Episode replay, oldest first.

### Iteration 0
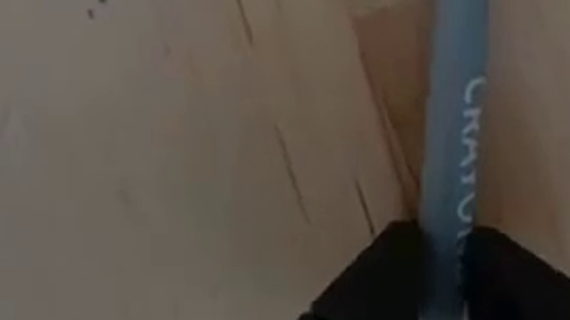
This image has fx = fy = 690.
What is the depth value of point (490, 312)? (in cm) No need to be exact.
9

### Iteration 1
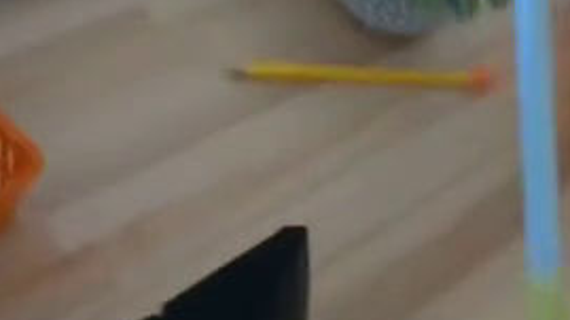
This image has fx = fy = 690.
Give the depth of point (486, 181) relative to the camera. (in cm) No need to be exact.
41
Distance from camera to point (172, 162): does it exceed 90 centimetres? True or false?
False
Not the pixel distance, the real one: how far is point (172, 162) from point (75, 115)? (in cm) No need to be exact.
5
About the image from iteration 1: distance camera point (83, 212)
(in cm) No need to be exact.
35
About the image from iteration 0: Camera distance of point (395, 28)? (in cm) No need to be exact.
10
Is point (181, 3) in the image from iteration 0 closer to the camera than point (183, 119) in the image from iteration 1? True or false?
True
